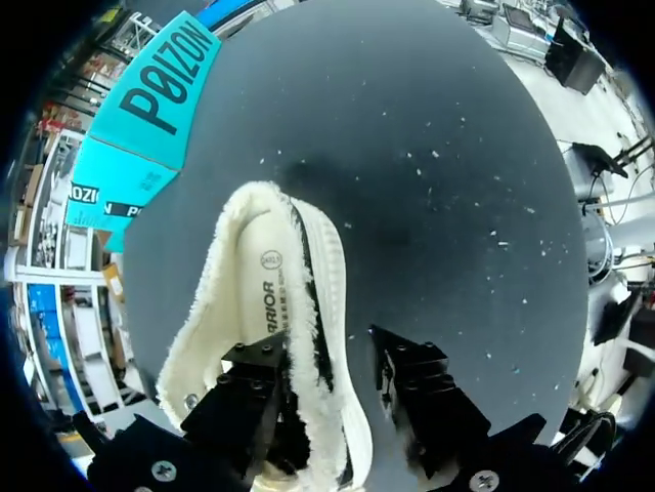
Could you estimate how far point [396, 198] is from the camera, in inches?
5.4 inches
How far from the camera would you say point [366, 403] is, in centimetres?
13.1 centimetres
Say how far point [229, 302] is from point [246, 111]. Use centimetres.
20.6 centimetres
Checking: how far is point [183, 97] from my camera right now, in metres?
0.205 metres
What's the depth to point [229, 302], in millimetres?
117 millimetres
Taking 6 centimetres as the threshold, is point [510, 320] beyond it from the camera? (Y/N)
Y
